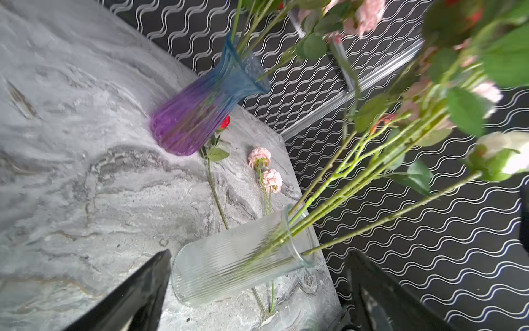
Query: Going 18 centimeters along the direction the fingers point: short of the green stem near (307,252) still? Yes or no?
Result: No.
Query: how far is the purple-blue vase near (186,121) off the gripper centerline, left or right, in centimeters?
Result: left by 12.4
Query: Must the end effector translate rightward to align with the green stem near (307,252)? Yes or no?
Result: Yes.
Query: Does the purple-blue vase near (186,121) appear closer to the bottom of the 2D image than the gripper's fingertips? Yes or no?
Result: No.
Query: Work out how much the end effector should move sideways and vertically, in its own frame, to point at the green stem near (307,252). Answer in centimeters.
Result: right by 5.6, down by 9.7
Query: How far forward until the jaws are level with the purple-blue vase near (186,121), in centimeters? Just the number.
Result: 25.4
